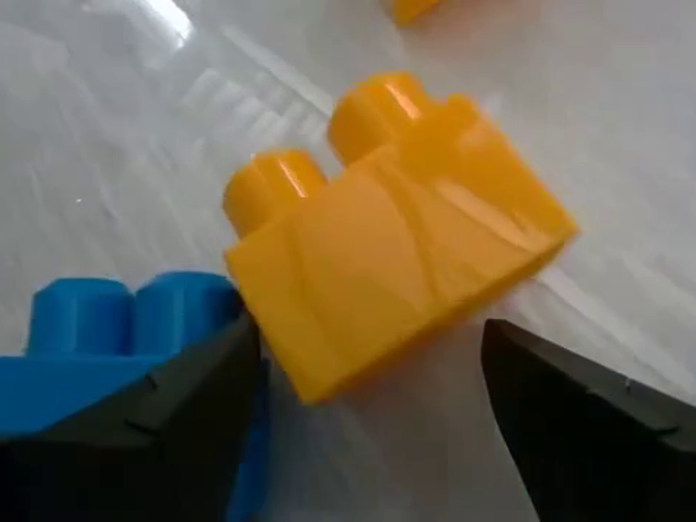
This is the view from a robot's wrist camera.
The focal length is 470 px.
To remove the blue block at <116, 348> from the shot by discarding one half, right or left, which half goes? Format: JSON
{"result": "left"}

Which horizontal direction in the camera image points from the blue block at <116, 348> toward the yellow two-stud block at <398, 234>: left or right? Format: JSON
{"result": "right"}

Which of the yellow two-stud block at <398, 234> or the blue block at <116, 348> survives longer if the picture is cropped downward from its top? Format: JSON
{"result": "the blue block"}

